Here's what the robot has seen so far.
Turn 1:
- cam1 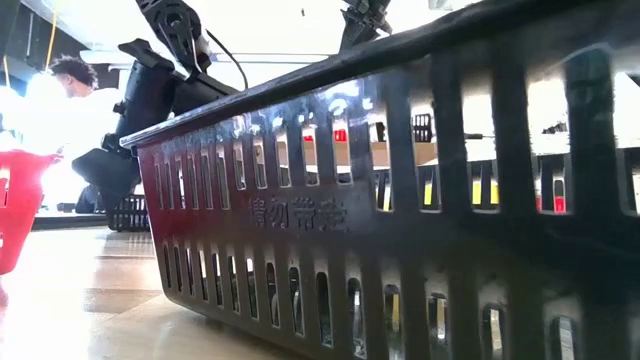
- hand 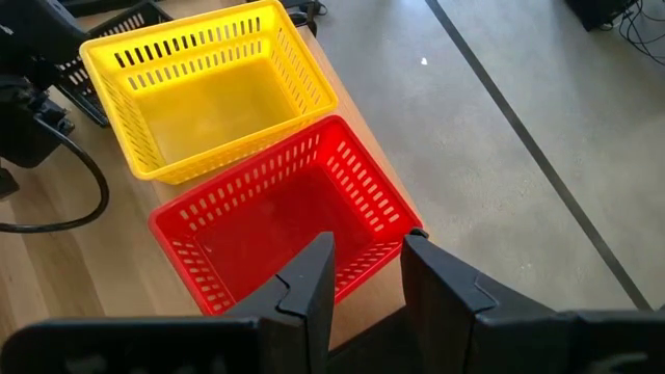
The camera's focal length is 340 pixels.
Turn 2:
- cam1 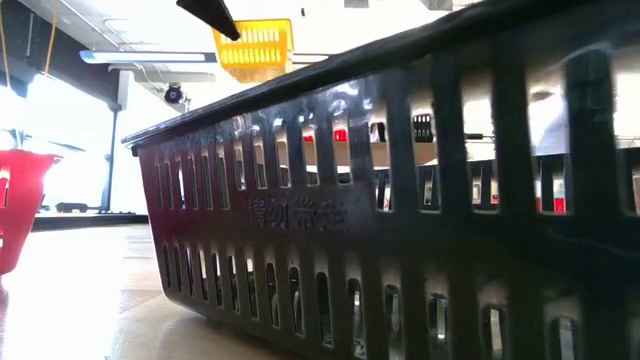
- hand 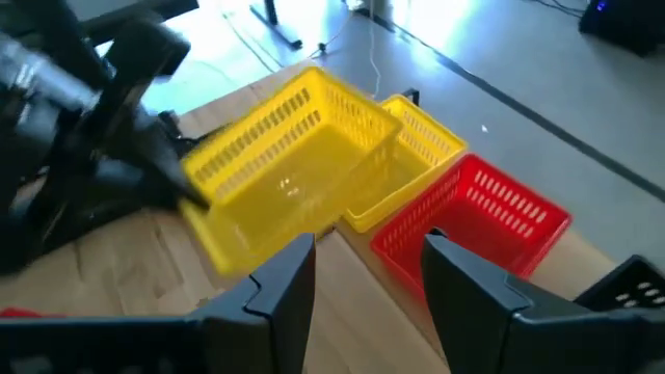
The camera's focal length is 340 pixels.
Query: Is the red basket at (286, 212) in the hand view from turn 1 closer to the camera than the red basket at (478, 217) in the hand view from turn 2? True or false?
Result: true
